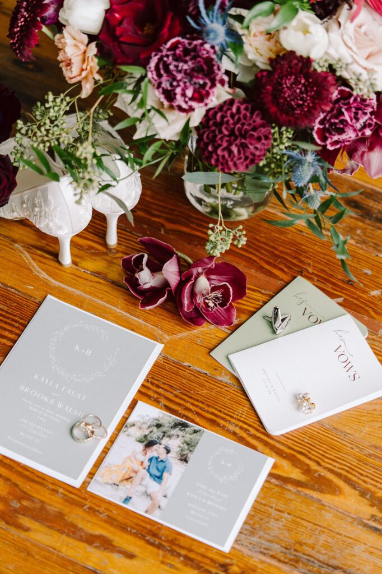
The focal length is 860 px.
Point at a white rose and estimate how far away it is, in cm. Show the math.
Location: (169, 114)
Edges: (116, 106), (243, 96)
Size in pixels = √((243 − 116)² + (106 − 96)²) = 127 px
True size ≈ 11.1 cm
Distance = focal length × true size / size in pixels = 860 × 11.1 / 127 = 75.2 cm
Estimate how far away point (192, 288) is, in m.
0.902
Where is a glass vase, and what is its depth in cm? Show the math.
Location: (228, 197)
Edges: (184, 184), (263, 208)
Size in pixels = √((263 − 184)² + (208 − 184)²) = 83 px
True size ≈ 9.1 cm
Distance = focal length × true size / size in pixels = 860 × 9.1 / 83 = 94.3 cm
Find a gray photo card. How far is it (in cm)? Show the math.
Location: (182, 475)
Edges: (110, 451), (253, 501)
Size in pixels = √((253 − 110)² + (501 − 451)²) = 151 px
True size ≈ 14.9 cm
Distance = focal length × true size / size in pixels = 860 × 14.9 / 151 = 84.9 cm
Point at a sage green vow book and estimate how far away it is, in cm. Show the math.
Location: (288, 304)
Edges: (210, 353), (330, 298)
Size in pixels = √((330 − 210)² + (353 − 298)²) = 132 px
True size ≈ 14.2 cm
Distance = focal length × true size / size in pixels = 860 × 14.2 / 132 = 92.5 cm
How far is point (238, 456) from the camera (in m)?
0.862
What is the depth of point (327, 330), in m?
0.925
